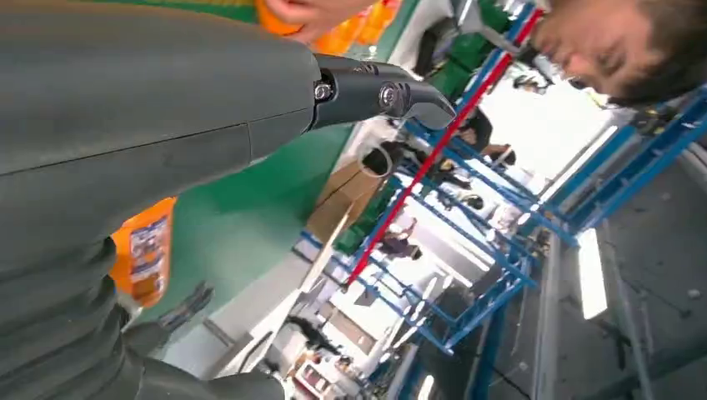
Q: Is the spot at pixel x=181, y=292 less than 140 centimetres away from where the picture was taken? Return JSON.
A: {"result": true}
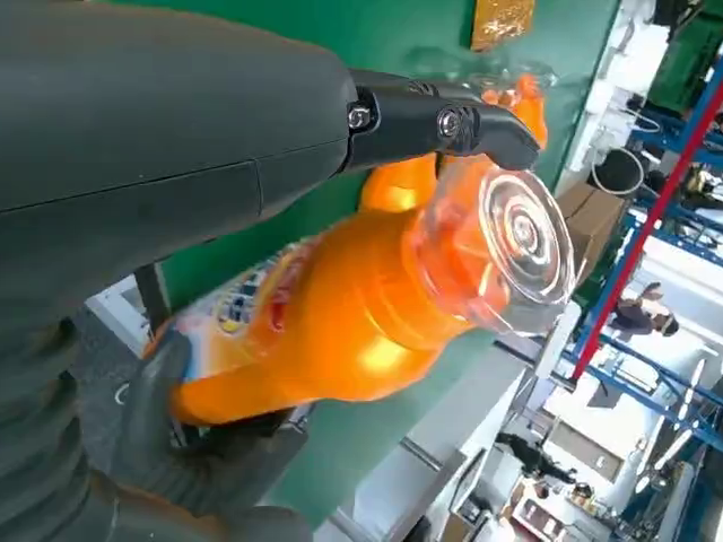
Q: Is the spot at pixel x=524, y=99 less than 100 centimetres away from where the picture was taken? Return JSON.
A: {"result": true}
